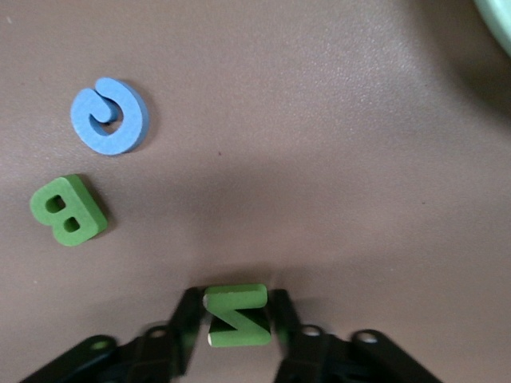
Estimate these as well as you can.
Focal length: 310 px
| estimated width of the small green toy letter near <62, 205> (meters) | 0.024 |
